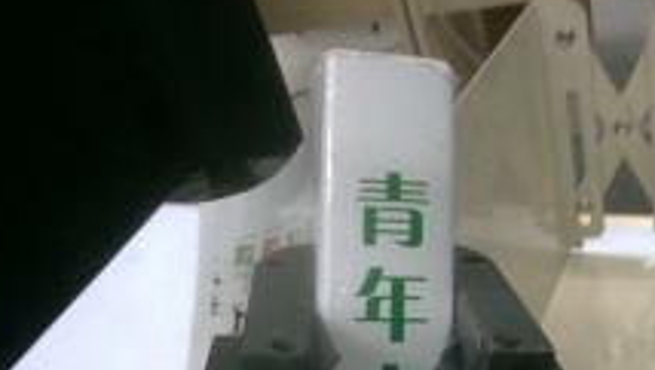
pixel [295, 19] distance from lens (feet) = 6
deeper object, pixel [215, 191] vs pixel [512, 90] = pixel [215, 191]
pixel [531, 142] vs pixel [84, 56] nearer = pixel [531, 142]
